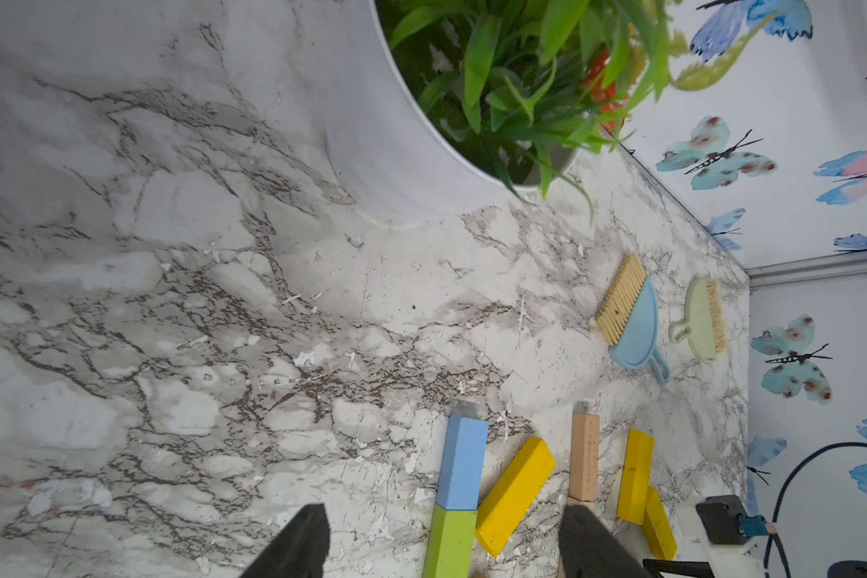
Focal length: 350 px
Before I go further, how long is the yellow bar at (508, 501)?
about 9.3 cm
How wide must the gripper open to fit around the yellow bar at (508, 501)?
about 3.4 cm
For the log: distance between the tan block at (585, 447) and the yellow bar at (508, 501)?
about 10.8 cm
Please tell me the depth of the tan block at (585, 447) as seen from the camera.
about 34.2 cm
I'd like the distance from the camera to the yellow bar at (508, 501).
about 27.9 cm
